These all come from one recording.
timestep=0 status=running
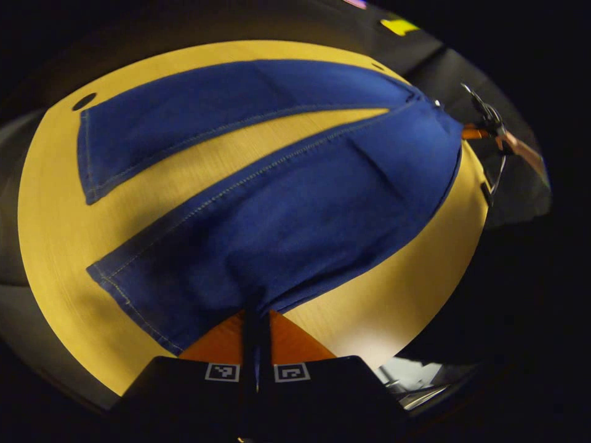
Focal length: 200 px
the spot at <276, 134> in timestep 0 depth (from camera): 7.8 inches.
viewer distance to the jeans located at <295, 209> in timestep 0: 6.7 inches.
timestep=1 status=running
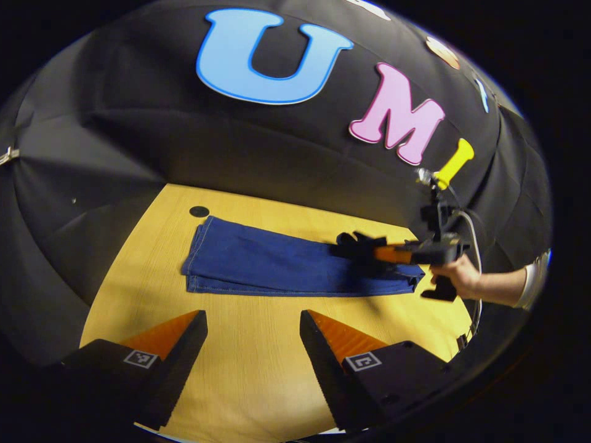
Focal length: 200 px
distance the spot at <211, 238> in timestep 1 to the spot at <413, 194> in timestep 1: 30.9 inches.
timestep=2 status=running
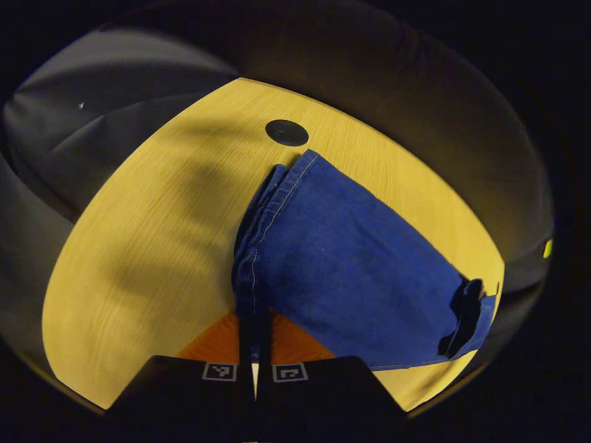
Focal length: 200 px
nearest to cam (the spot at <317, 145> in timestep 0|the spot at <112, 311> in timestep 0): The spot at <112, 311> in timestep 0.
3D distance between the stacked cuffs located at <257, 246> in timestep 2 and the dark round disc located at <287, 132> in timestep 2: 6.9 inches.
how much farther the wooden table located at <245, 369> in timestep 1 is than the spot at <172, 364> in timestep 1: 6.1 inches.
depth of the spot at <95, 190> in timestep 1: 13.2 inches.
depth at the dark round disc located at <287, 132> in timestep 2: 9.4 inches.
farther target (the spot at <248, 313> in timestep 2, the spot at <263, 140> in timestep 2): The spot at <263, 140> in timestep 2.
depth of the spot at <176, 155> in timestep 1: 17.8 inches.
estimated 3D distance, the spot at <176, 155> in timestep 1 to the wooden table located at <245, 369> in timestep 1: 22.9 inches.
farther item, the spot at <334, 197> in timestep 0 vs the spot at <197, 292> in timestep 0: The spot at <334, 197> in timestep 0.
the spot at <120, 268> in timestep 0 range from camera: 4.4 inches.
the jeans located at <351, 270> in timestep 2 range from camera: 7.2 inches.
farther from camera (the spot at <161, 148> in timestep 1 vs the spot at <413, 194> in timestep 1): The spot at <413, 194> in timestep 1.
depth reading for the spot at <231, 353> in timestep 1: 8.8 inches.
